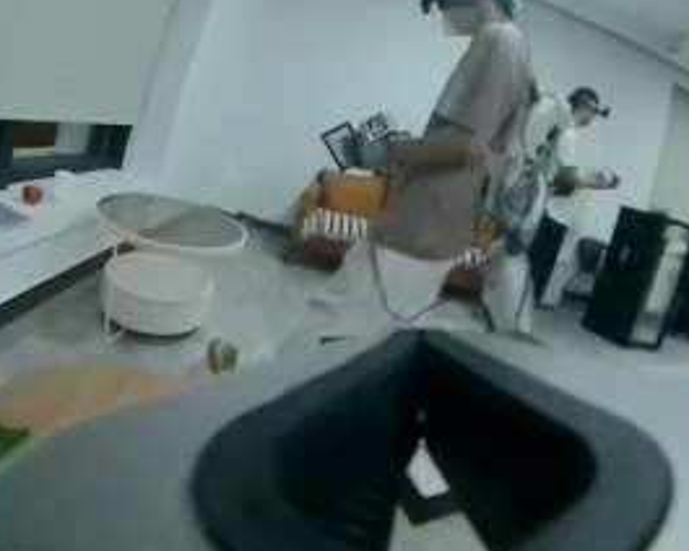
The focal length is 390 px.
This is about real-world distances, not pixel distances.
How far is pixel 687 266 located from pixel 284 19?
13.313 feet

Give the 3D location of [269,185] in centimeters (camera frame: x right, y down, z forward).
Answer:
(-65.0, -73.3, 329.4)

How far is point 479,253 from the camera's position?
118.61 inches

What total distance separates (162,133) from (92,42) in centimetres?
76.9

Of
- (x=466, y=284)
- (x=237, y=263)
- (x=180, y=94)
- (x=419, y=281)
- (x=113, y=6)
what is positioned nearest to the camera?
(x=419, y=281)

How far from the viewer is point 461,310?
9.440 feet

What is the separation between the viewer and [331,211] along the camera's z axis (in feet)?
9.830

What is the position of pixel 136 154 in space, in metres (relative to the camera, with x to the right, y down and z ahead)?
(-1.274, -0.652, 2.207)

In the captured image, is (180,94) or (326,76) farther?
(326,76)

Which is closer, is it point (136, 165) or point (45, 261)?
point (45, 261)

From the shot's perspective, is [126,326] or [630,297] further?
[630,297]

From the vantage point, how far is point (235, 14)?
2299mm

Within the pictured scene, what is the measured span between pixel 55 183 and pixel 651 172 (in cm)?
488.1

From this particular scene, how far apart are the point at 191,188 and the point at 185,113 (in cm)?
73.0

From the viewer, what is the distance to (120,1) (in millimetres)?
1441

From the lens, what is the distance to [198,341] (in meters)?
1.733

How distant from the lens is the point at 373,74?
2.990 meters

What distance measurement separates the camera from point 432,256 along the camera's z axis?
104.5 centimetres

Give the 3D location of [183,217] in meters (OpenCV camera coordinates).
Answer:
(-0.736, -0.235, 1.764)

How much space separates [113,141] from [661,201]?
5136 millimetres

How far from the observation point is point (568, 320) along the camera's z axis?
319.3cm

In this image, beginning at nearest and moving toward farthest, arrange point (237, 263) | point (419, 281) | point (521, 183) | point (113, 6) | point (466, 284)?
1. point (521, 183)
2. point (419, 281)
3. point (113, 6)
4. point (237, 263)
5. point (466, 284)

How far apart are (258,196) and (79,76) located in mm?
1929
